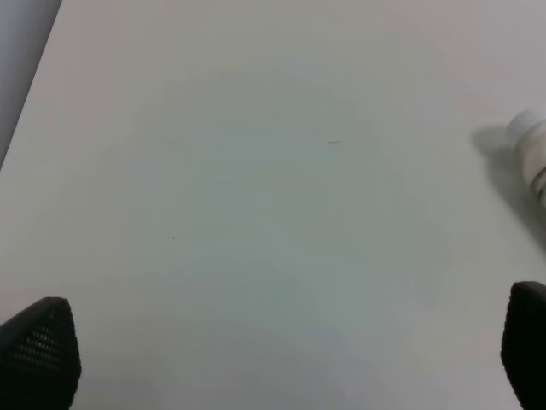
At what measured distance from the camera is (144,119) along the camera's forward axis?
0.484 m

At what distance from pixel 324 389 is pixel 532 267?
0.582 feet

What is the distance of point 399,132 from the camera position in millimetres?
459

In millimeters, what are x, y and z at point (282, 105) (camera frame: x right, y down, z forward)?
(7, -94, 484)

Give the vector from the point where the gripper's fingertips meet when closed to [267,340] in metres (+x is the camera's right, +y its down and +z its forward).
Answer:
(-0.009, 0.066, 0.245)

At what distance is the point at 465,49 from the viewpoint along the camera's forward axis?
0.509 metres

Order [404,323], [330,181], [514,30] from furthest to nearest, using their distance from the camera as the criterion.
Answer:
[514,30] → [330,181] → [404,323]

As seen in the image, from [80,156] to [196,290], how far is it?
0.173m

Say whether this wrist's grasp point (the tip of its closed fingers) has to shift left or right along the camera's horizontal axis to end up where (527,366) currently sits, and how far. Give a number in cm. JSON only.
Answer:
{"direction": "right", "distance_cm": 4.9}

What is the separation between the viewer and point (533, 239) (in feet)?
1.300

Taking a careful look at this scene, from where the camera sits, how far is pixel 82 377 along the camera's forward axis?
0.358m

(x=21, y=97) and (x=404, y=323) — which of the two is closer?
(x=404, y=323)

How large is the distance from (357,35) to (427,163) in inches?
6.68

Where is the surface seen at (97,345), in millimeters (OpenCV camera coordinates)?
(-125, 98, 370)

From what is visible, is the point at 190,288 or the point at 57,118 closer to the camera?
the point at 190,288

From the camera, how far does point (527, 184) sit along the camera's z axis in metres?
0.405

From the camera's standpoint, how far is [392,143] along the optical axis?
1.485 ft

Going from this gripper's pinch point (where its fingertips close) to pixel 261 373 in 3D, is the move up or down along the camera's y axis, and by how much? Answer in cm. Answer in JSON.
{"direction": "down", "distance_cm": 8.5}

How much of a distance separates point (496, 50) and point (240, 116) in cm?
25.7

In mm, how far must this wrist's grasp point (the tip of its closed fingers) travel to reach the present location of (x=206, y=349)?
259

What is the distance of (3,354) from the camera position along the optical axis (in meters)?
0.092

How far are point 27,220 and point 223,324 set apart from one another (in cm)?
18.9

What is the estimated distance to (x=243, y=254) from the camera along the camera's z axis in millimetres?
402

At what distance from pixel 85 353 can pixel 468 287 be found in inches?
10.86

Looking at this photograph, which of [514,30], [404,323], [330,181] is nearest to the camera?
[404,323]

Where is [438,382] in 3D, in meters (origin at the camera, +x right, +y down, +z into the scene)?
(0.106, 0.115, 0.344)
